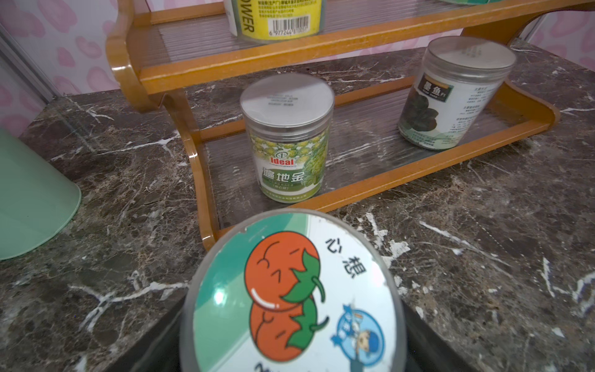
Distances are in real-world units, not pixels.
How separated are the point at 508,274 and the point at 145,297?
352 mm

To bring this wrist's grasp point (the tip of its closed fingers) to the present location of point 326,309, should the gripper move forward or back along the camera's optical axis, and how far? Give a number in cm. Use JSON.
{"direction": "back", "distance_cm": 2.6}

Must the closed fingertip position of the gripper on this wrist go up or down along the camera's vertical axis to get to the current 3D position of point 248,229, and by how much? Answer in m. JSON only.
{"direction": "up", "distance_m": 0.034}

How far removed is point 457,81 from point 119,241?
15.82 inches

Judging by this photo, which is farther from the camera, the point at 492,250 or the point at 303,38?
the point at 492,250

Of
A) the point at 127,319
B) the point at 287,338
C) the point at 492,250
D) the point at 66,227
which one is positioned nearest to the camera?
the point at 287,338

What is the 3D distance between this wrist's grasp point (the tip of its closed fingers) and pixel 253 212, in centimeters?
16.1

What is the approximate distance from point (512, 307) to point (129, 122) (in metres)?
0.561

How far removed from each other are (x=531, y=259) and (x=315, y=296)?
0.273m

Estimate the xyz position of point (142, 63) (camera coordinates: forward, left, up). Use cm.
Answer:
(13.1, 9.4, 7.2)

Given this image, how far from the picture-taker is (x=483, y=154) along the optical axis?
29.7cm

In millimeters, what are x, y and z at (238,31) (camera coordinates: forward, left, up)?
(158, 39, 110)

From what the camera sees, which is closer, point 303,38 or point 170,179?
point 303,38

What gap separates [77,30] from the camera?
1.300 feet

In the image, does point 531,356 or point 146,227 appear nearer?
point 531,356

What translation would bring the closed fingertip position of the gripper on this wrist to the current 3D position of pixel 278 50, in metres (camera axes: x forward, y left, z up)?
(0.043, 0.008, 0.135)

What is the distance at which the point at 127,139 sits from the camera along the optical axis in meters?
0.344

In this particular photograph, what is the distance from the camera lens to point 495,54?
217mm

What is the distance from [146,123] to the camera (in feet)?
1.209

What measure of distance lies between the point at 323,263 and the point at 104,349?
0.732ft

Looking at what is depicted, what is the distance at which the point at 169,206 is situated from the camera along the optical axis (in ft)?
0.858

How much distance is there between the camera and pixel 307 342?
0.212ft

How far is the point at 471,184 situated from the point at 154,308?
1.254ft

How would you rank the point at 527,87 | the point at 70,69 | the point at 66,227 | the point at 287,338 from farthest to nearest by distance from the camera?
the point at 70,69 → the point at 527,87 → the point at 66,227 → the point at 287,338

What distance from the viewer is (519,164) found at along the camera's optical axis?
0.283 meters

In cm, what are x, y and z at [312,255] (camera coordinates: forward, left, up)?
(7.8, -0.8, -2.5)

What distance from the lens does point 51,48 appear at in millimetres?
406
